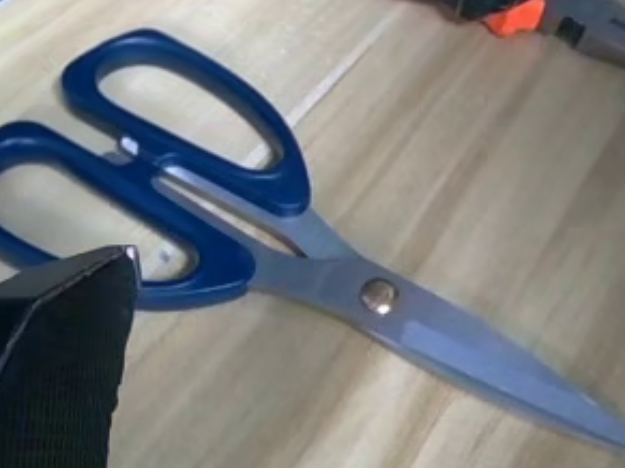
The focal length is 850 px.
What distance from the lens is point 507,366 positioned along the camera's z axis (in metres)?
0.196

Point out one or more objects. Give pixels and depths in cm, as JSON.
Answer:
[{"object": "scissors", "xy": [200, 196], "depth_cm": 22.1}]

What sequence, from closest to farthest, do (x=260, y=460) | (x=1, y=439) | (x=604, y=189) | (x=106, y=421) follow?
(x=1, y=439) → (x=106, y=421) → (x=260, y=460) → (x=604, y=189)

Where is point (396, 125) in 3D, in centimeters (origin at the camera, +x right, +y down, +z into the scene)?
(2.4, -3.1, 24.2)

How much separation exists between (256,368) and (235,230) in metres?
0.036

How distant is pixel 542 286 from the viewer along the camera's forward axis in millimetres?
217

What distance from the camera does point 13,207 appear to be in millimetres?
212

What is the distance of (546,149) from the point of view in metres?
0.244

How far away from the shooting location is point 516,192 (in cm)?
23.4

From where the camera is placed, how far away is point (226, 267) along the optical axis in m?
0.204

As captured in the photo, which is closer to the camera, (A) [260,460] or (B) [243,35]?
(A) [260,460]

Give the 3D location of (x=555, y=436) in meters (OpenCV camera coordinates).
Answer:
(0.056, 0.047, 0.196)

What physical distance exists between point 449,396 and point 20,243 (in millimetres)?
106

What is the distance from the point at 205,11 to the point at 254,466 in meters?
0.142

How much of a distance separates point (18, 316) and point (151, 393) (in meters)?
0.115

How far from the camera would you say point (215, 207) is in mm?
221

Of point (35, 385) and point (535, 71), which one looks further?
point (535, 71)

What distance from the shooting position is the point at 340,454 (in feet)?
0.612
